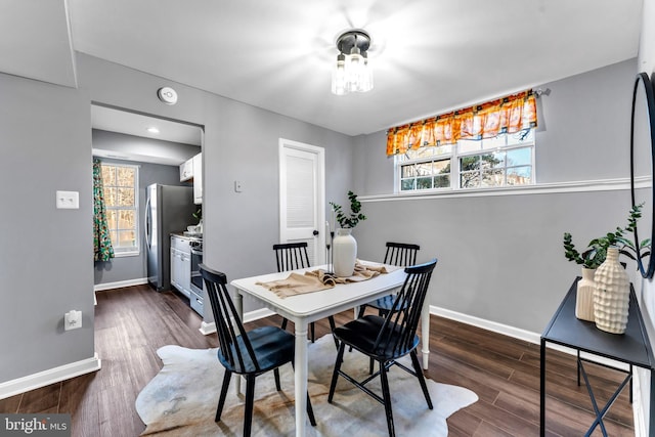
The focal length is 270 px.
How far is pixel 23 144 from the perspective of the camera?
1.85 m

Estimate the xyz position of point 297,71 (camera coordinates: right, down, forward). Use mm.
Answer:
(-256, -1250, 2322)

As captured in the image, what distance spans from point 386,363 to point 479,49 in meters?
2.25

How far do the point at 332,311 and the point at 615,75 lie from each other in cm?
287

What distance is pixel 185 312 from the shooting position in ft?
11.0

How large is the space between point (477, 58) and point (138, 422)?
3334 mm

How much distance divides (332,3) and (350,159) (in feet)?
8.78

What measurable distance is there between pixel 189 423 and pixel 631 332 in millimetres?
2155

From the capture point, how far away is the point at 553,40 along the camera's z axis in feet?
6.22

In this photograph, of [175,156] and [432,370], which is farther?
[175,156]

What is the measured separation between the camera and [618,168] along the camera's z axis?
2148mm

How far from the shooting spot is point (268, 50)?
2039 mm

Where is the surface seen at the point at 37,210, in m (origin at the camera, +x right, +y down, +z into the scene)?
(-2.02, -0.06, 1.90)

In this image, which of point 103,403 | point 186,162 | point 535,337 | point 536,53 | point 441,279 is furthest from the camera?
point 186,162

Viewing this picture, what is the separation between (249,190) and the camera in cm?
304

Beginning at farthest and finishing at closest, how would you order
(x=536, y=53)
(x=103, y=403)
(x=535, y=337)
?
(x=535, y=337)
(x=536, y=53)
(x=103, y=403)

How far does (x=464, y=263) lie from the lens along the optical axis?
3.01m

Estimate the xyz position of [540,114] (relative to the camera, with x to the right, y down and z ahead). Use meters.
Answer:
(1.96, -0.96, 2.52)

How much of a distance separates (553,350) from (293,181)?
3125 mm

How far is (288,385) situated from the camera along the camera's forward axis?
1.92 meters

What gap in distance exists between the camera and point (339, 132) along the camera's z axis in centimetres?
400

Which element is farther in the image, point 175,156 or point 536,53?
point 175,156

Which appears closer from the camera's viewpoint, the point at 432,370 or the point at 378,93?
the point at 432,370
